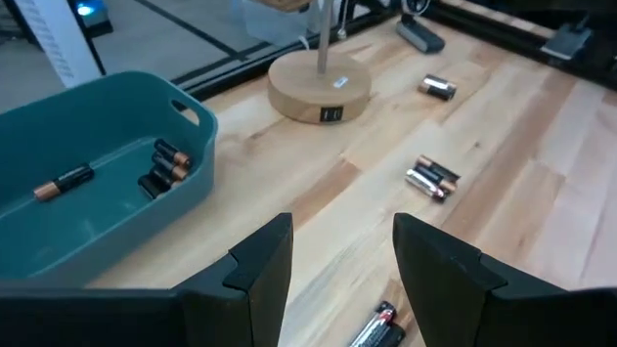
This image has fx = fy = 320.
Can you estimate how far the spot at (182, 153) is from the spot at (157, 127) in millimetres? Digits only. 46
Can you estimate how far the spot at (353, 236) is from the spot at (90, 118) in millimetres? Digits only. 277
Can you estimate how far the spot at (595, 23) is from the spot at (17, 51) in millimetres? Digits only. 2861
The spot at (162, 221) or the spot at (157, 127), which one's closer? spot at (162, 221)
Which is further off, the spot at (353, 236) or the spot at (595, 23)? spot at (595, 23)
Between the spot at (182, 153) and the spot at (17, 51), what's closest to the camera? spot at (182, 153)
